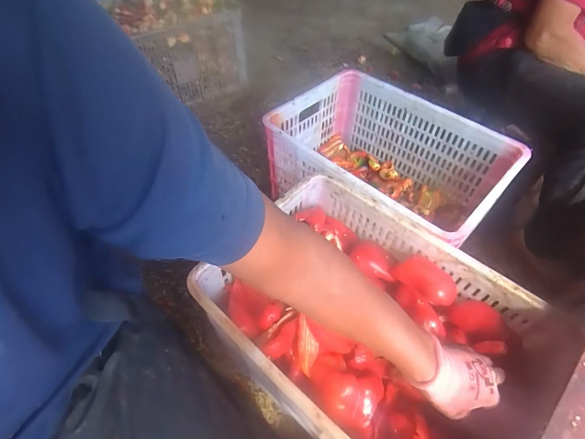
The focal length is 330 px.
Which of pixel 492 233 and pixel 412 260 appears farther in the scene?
pixel 492 233

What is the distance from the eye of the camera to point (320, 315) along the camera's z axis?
1.147 ft

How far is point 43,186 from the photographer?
0.515 feet

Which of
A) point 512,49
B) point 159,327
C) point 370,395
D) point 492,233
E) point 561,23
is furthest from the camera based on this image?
point 492,233

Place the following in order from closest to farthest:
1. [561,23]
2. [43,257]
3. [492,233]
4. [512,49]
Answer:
[43,257]
[561,23]
[512,49]
[492,233]

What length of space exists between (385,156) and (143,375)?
885 millimetres

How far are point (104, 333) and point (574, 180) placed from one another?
0.88 metres

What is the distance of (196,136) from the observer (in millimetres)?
212

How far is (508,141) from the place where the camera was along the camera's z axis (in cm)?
73.6

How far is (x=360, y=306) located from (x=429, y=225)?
12.32 inches

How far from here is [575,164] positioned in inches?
26.52

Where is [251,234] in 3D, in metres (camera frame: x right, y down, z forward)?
(-0.032, 0.012, 0.256)

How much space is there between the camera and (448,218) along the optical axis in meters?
0.85

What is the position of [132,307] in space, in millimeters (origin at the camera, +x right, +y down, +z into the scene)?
(-179, 99, 369)

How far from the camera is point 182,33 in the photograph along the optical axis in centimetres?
116.8

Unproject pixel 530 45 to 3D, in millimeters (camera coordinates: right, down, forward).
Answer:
(538, -395, 746)

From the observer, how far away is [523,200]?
2.914 feet

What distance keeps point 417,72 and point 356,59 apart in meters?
0.29

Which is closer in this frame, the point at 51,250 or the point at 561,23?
the point at 51,250

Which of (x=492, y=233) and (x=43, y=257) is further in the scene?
(x=492, y=233)

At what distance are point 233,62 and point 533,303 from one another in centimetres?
126.6

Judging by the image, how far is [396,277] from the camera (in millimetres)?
590

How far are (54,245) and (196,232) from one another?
3.06 inches
